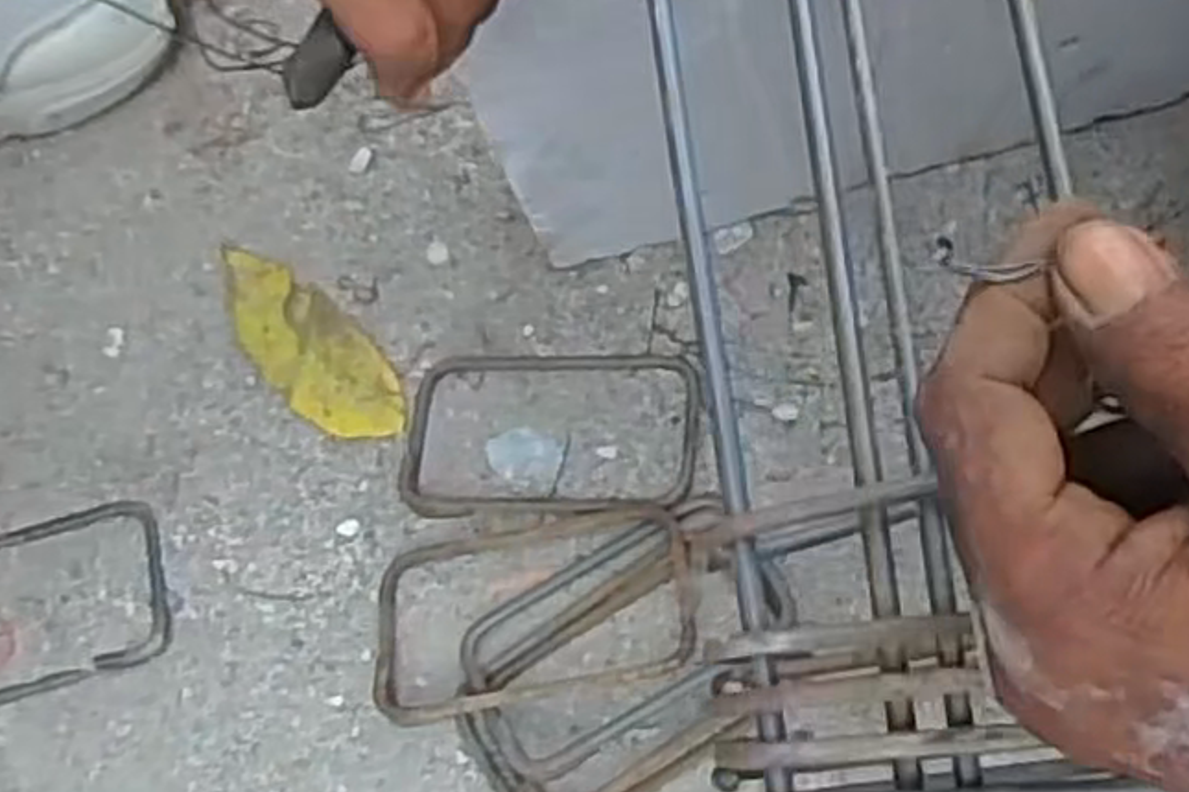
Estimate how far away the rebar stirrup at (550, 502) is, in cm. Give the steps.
Opposite edges: (405, 437), (700, 433)
Actual size ~ 12.0 cm
Size in the image = sqrt((700 - 405)**2 + (437 - 433)**2) = 295 px
Focal length ~ 1270 px
Distance from the camera = focal length * actual size / size in the image = 1270 * 12.0 / 295 = 51.7 cm
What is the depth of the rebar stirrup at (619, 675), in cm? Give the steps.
Opposite edges: (375, 647), (694, 582)
Actual size ~ 12.2 cm
Size in the image = sqrt((694 - 375)**2 + (647 - 582)**2) = 326 px
Distance from the camera = focal length * actual size / size in the image = 1270 * 12.2 / 326 = 47.5 cm
